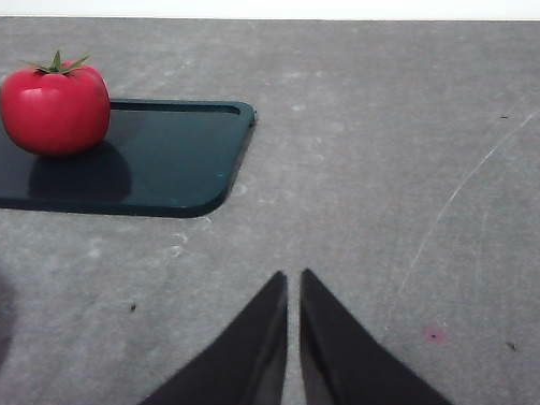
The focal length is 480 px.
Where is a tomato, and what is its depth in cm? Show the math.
Location: (56, 109)
Edges: (36, 66), (76, 151)
Apparent size = sqrt((76 - 36)**2 + (151 - 66)**2) = 94 px
Physical size ~ 6.8 cm
Depth = focal length * physical size / apparent size = 480 * 6.8 / 94 = 34.7 cm
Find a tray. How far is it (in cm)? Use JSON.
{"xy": [163, 167], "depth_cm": 37.0}
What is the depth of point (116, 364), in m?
0.23
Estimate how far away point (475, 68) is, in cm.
52.4
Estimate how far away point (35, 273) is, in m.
0.29
